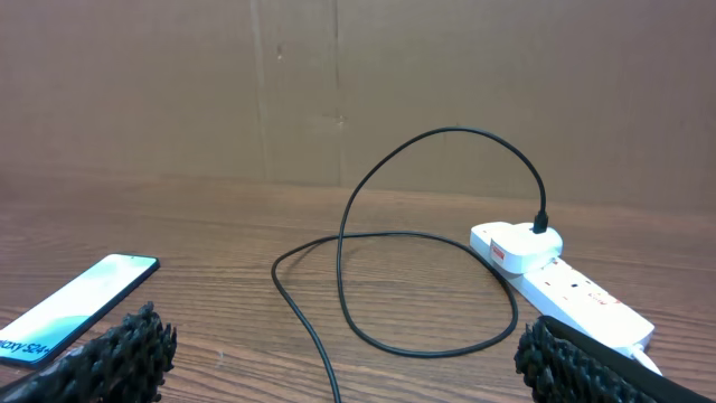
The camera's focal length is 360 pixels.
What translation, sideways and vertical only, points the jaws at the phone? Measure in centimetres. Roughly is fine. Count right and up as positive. -30, -18
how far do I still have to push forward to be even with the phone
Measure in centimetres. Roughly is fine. 18
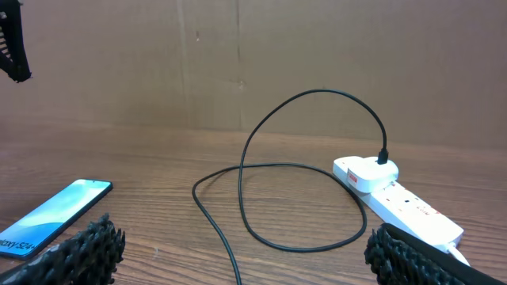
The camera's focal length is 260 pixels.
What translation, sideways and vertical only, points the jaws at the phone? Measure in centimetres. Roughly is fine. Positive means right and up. -30, -18
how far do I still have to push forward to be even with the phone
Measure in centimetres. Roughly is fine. 18
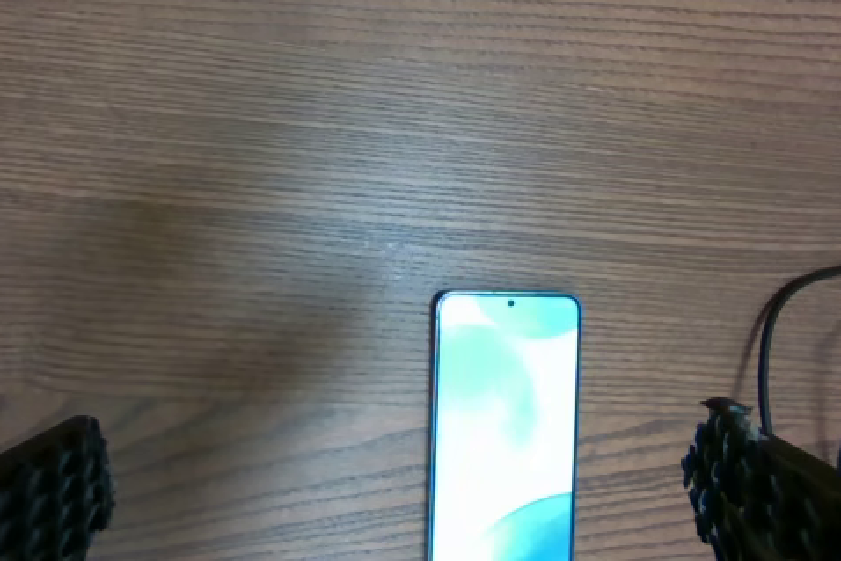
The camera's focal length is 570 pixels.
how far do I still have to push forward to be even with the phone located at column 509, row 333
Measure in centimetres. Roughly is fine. 16
